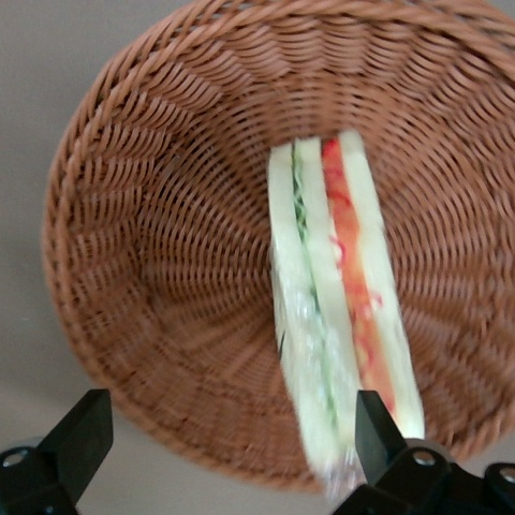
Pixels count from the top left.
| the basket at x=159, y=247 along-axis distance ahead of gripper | 4.3 inches. |
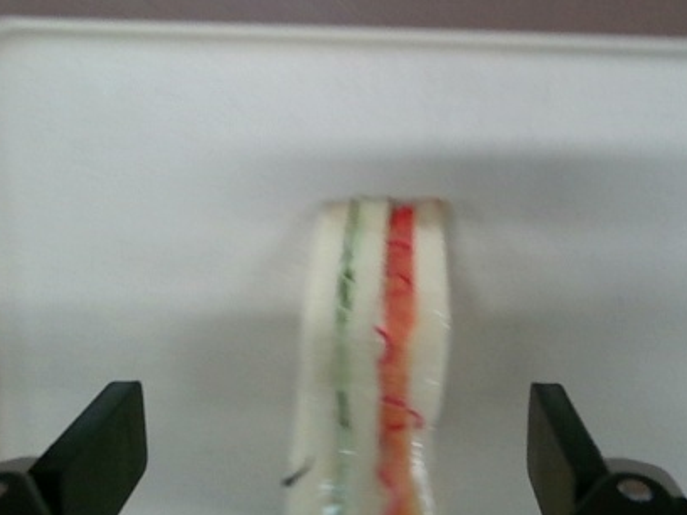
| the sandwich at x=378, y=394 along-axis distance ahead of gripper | 2.1 inches. |
